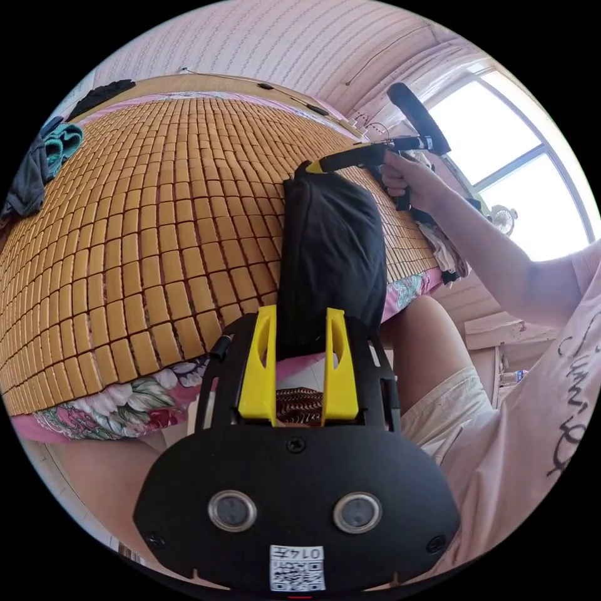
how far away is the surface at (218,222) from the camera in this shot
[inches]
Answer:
8.7
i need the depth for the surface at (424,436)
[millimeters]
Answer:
212
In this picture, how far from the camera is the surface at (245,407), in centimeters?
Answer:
6.1
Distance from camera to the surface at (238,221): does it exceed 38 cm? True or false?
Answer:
false
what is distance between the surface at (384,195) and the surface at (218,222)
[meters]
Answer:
0.659
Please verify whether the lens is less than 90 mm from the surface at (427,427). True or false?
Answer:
false
